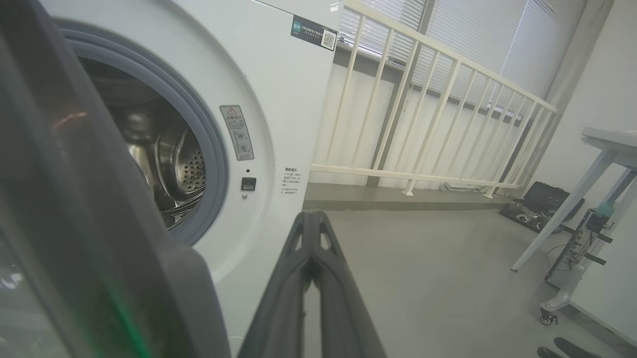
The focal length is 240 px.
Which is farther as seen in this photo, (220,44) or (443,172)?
(443,172)

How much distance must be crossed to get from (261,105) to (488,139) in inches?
83.76

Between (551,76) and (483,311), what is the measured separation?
2349mm

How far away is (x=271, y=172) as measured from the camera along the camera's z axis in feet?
1.20

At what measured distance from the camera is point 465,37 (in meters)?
1.53

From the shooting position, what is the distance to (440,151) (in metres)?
1.68

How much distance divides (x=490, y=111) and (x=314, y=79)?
1893 mm

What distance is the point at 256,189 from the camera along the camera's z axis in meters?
0.38

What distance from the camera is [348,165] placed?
1488 mm

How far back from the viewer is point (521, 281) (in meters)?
1.08

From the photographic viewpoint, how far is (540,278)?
1141 mm

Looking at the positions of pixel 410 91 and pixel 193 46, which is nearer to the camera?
pixel 193 46

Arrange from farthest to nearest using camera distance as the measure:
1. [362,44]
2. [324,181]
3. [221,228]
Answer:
[324,181] > [362,44] > [221,228]

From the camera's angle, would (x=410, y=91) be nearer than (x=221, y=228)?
No

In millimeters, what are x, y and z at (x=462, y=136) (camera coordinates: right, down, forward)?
(1029, -265, 1725)

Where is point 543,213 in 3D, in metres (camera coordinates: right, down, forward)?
(1.931, 0.334, 2.030)

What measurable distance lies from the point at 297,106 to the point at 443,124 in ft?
5.09

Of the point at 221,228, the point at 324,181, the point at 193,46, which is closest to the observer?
the point at 193,46

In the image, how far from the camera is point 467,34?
60.36 inches

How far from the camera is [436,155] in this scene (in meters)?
1.69

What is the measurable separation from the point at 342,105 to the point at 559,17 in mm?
2076

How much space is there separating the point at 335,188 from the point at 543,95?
2.19m

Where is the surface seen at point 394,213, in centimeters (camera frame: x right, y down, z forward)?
(46.6, 23.8, 148.6)
